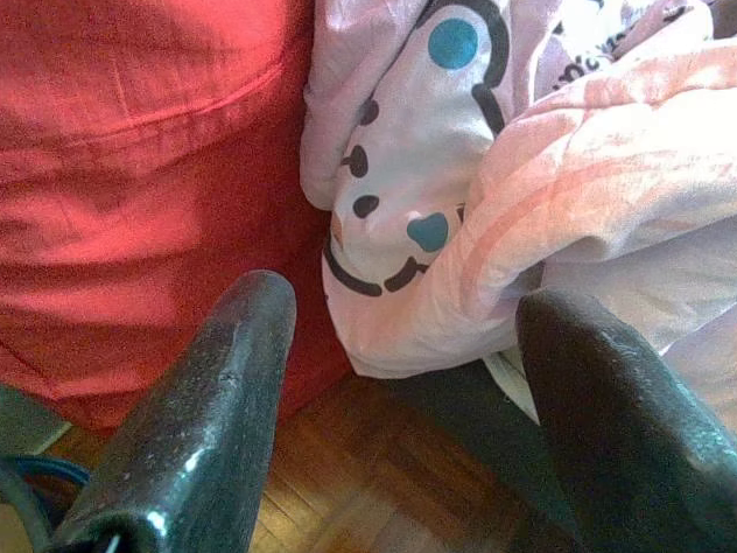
[request] distance from the surface at (595, 118) to the surface at (557, 172)? A rough figure will do. Don't use digits.
[reply] thirty-two millimetres
[request] distance from the surface at (285, 161) to the surface at (391, 211)? A rough figure will do. Don't use digits.
[reply] one hundred millimetres
[request] distance from the surface at (330, 491) to the surface at (528, 162)? A rough figure will do. Don't use digits.
[reply] five hundred one millimetres
[request] Tell me the distance from the camera to the surface at (184, 252). A rough figure will do. Don't use digits.
[reply] three hundred fifteen millimetres
[request] Depth of the surface at (595, 118) from the viewer? A rough figure will do. Don't use digits.
[reply] one hundred eighty-seven millimetres
